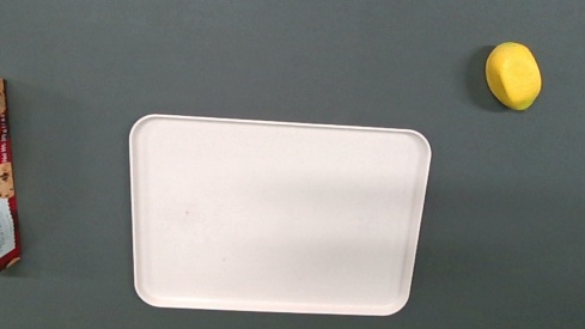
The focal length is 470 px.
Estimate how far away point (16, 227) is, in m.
0.539
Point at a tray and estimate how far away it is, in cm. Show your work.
Location: (280, 215)
Edges: (132, 209), (420, 226)
Size in the image = sqrt((420 - 132)^2 + (226 - 209)^2) = 289 px
Real size: about 34.4 cm
Depth = focal length * real size / size in the image = 470 * 34.4 / 289 = 55.9 cm
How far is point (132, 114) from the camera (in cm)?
51.0
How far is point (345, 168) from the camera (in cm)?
53.8
